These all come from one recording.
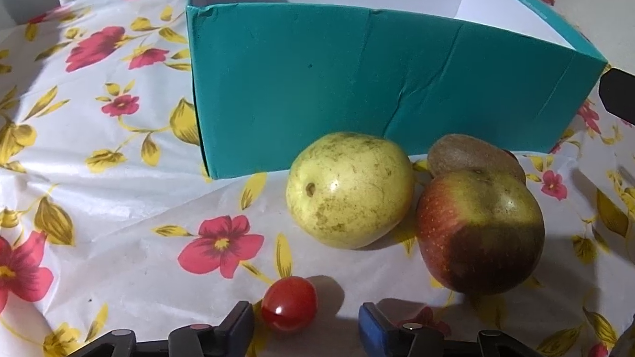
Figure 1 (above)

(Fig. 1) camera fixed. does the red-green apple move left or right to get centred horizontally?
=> left
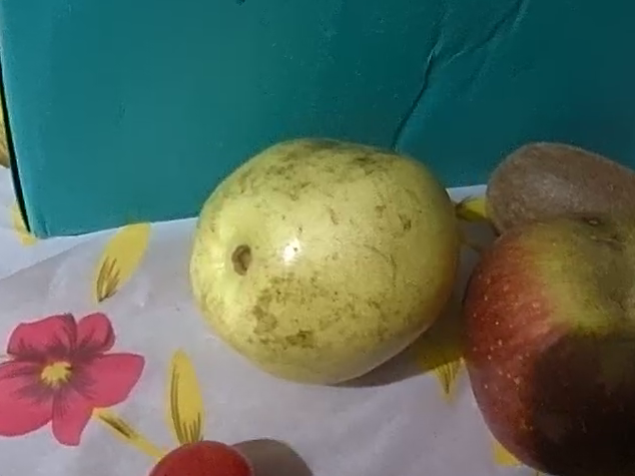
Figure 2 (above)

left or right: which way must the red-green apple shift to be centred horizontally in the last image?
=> left
